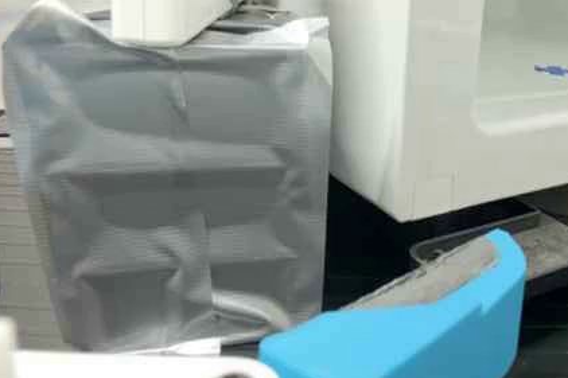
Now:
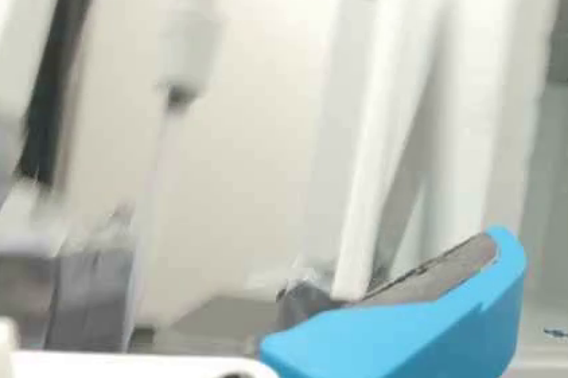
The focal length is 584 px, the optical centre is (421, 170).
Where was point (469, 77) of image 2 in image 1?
out of view
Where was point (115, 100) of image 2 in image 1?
out of view
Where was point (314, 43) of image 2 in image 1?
out of view
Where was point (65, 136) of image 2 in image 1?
out of view
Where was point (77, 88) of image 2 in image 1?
out of view
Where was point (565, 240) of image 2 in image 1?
out of view
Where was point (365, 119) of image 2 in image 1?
out of view
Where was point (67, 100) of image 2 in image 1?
out of view
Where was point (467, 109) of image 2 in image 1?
out of view
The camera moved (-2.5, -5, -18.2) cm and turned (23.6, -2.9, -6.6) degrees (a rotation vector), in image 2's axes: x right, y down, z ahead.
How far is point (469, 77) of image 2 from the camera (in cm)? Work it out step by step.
In image 1: out of view, so can't triangulate
Estimated depth ≈ 41.9 cm
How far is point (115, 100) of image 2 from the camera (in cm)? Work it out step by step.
In image 1: out of view, so can't triangulate
Estimated depth ≈ 113.2 cm
